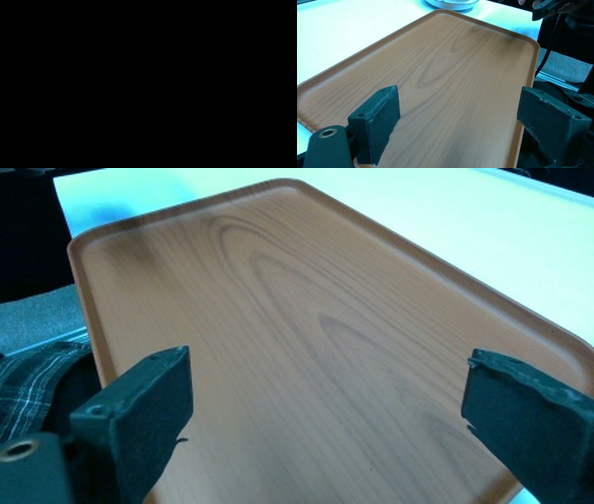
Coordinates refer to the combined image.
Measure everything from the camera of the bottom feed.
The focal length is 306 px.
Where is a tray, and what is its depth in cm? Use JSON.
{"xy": [294, 294], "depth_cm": 24.9}
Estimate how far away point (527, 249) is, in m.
0.287
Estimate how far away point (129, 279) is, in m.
0.272
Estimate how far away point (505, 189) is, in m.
0.376
